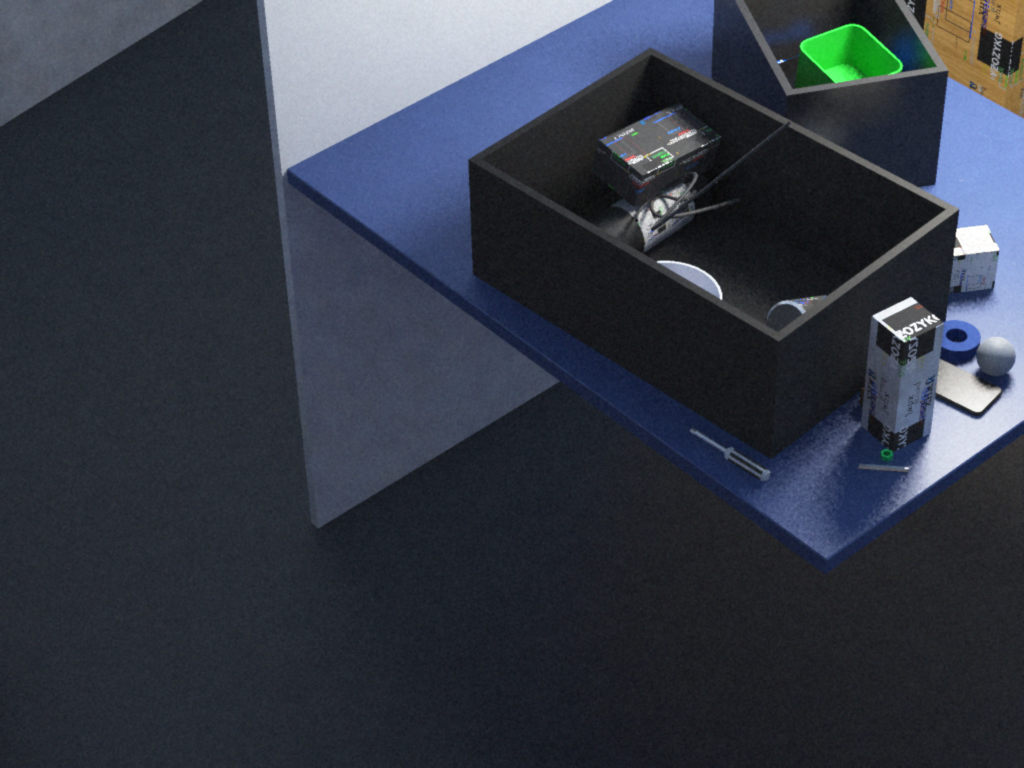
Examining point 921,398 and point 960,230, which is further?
point 960,230

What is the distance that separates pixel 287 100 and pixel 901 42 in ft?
3.23

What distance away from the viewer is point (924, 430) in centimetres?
356.2

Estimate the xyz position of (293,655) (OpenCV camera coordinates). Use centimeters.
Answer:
(-38.1, 47.4, 438.3)

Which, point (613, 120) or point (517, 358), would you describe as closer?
point (613, 120)

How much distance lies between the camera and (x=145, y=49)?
228.01 inches

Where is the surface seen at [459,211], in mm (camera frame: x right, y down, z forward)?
(-83, -274, 3982)

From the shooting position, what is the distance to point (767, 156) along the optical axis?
383.1cm

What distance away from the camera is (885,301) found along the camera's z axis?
11.715ft

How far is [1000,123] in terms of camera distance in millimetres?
4127

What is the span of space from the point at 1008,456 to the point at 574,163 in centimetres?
126.6

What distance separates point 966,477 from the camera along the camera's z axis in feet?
15.35

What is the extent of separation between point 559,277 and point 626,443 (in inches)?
43.83

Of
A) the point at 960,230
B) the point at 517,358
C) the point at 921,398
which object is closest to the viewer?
the point at 921,398

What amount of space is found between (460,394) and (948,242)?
4.327 feet

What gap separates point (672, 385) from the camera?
3.63m

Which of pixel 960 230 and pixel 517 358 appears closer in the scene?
pixel 960 230

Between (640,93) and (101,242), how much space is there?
1702mm

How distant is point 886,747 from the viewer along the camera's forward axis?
420.1 cm

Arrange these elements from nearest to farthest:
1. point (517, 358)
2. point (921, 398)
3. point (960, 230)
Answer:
1. point (921, 398)
2. point (960, 230)
3. point (517, 358)

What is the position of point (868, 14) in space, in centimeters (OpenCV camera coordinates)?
(59.0, -61.1, 415.1)

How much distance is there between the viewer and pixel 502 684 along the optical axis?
4.32 m

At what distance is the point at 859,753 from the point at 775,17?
1235 millimetres
